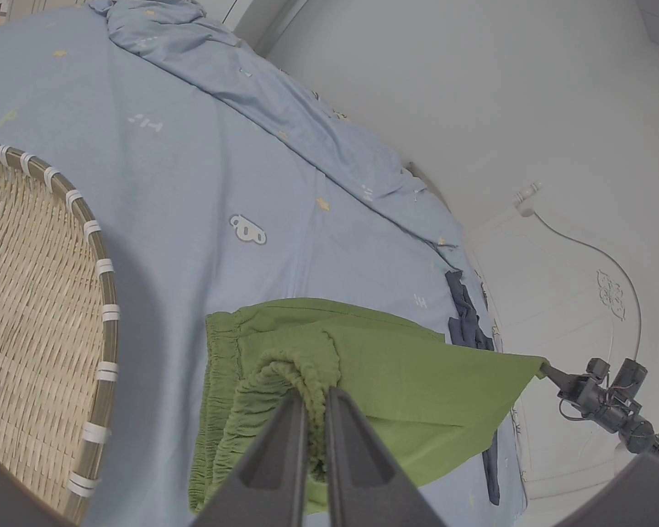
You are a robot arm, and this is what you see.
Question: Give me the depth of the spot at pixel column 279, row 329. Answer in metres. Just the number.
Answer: 0.229

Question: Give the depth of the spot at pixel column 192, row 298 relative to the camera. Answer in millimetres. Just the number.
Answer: 193

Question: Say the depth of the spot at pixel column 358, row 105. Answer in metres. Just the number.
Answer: 1.293

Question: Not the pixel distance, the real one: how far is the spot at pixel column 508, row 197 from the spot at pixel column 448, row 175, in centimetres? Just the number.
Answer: 53.2

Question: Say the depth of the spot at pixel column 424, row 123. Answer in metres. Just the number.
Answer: 1.342

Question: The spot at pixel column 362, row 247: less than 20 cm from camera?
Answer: No

